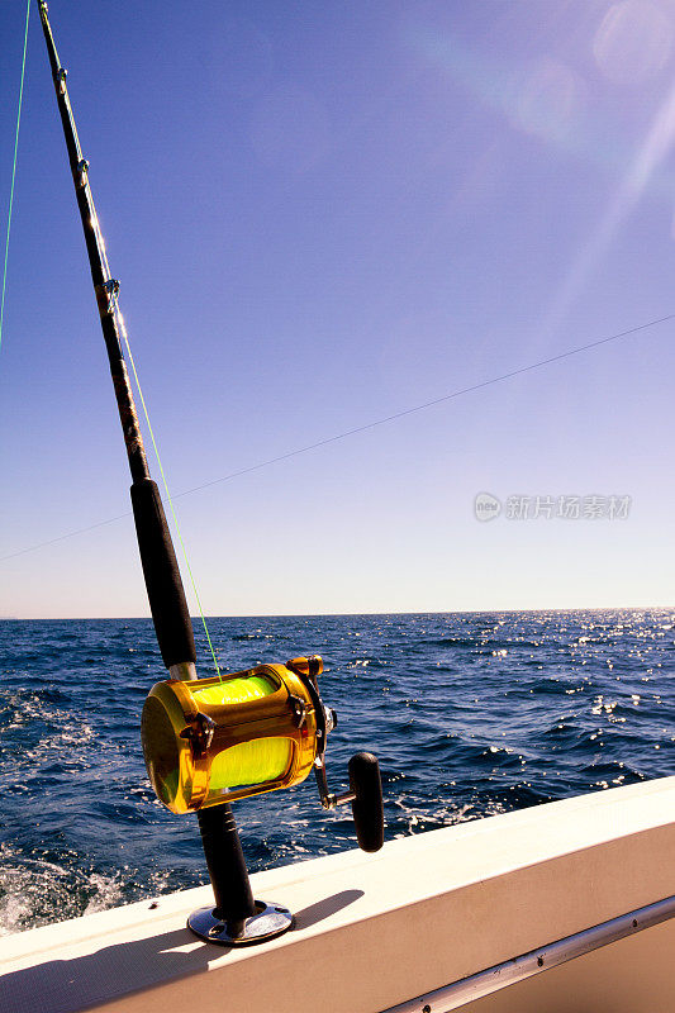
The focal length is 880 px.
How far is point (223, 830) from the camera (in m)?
0.842
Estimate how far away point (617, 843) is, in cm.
94.5
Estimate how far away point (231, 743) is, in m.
0.739
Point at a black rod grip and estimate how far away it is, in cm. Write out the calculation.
Position in the image: (162, 575)
Edges: (142, 479), (180, 661)
Apparent size = sqrt((180 - 142)**2 + (661 - 479)**2) = 186 px
Physical size ~ 20.5 cm
Distance = focal length * physical size / apparent size = 880 * 20.5 / 186 = 97.0 cm
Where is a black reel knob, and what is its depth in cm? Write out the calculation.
Position in the image: (367, 800)
Edges: (362, 752), (371, 850)
Apparent size = sqrt((371 - 362)**2 + (850 - 752)**2) = 98 px
Physical size ~ 9.1 cm
Distance = focal length * physical size / apparent size = 880 * 9.1 / 98 = 81.7 cm
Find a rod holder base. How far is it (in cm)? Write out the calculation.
Position in the image: (248, 928)
Edges: (188, 927), (293, 921)
Apparent size = sqrt((293 - 188)**2 + (927 - 921)**2) = 105 px
Physical size ~ 9.4 cm
Distance = focal length * physical size / apparent size = 880 * 9.4 / 105 = 78.8 cm
